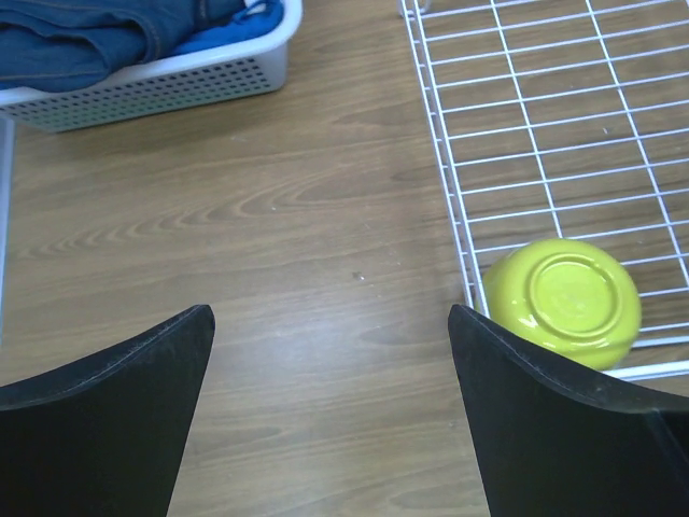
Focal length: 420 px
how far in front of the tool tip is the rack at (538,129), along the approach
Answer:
About 0.284m.
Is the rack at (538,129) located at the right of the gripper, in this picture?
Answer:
Yes.
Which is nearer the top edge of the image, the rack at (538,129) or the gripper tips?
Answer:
The rack at (538,129).
